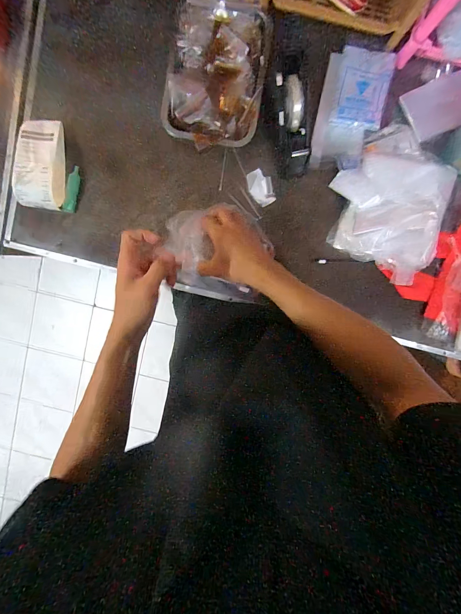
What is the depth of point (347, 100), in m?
0.593
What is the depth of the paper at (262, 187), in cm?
63.2
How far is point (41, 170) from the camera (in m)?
0.594
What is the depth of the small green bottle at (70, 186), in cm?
64.1
